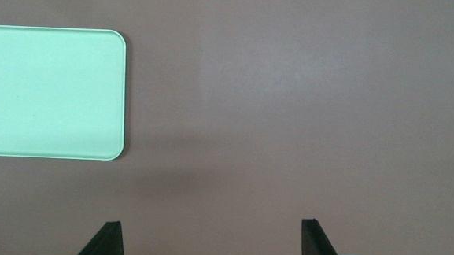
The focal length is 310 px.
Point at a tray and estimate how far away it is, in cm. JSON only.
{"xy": [53, 83], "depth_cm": 62.0}
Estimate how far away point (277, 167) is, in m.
0.633
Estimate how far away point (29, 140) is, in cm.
62.5
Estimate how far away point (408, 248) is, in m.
0.642
